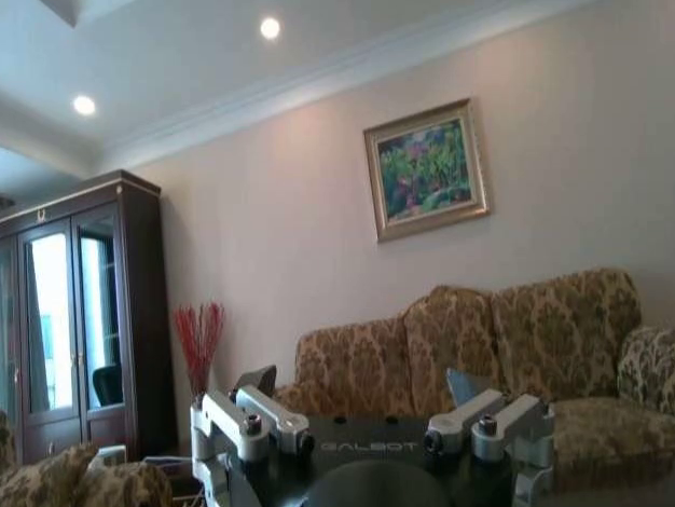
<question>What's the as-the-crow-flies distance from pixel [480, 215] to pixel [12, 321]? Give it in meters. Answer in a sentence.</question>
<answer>I'd say 3.59 m.</answer>
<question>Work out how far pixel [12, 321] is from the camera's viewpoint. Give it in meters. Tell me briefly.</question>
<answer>About 2.75 m.</answer>
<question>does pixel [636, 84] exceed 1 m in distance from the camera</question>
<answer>Yes</answer>
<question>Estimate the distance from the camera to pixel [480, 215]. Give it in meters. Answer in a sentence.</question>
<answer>It's roughly 2.35 m from the lens.</answer>
